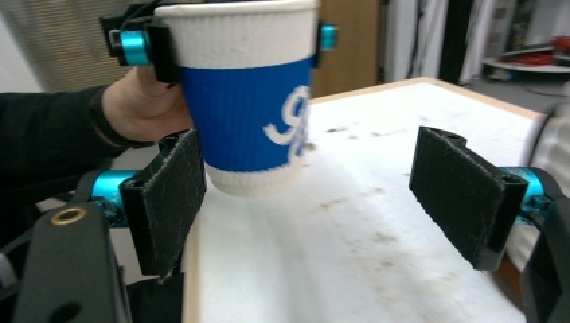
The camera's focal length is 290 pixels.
Query: closest to cam between pixel 24,70 and the cup at 245,101?
Options: pixel 24,70 | the cup at 245,101
Result: the cup at 245,101
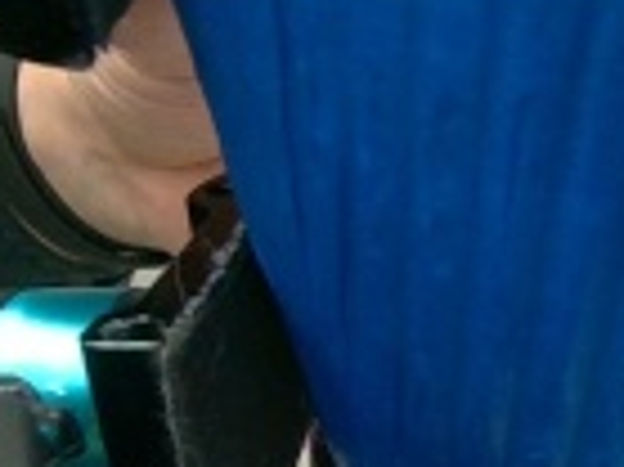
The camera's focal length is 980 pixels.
Query: closest to cam between pixel 51,114 and pixel 96,348?
Options: pixel 51,114 | pixel 96,348
Result: pixel 96,348
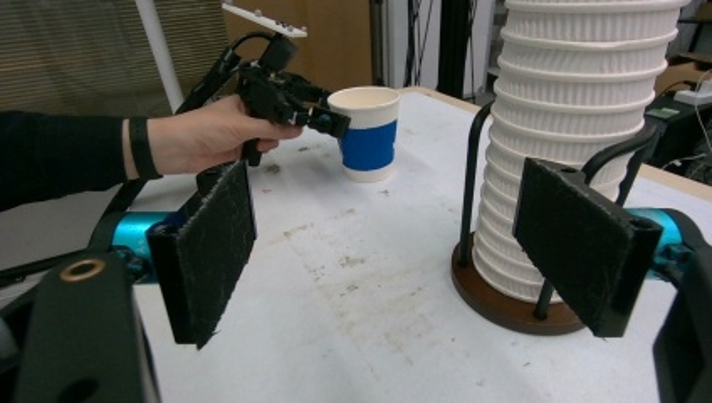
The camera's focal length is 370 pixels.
Query: closest to cam between the cup at 366,136 and pixel 202,375?
Options: the cup at 366,136 | pixel 202,375
Result: pixel 202,375
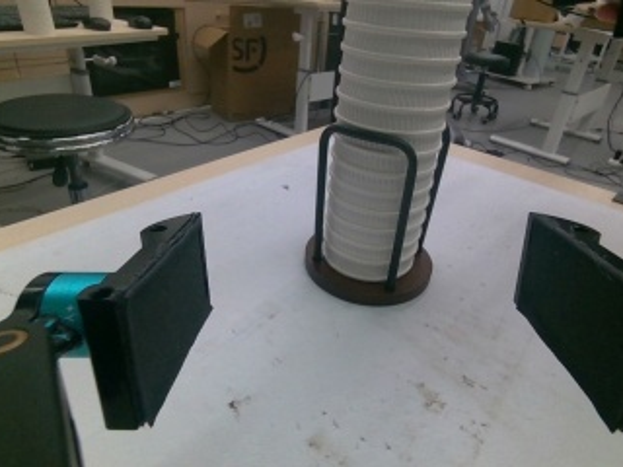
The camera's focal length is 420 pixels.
Query: closest to cam between the stool at 57,123 and pixel 402,201?
Options: pixel 402,201 | the stool at 57,123
Result: pixel 402,201
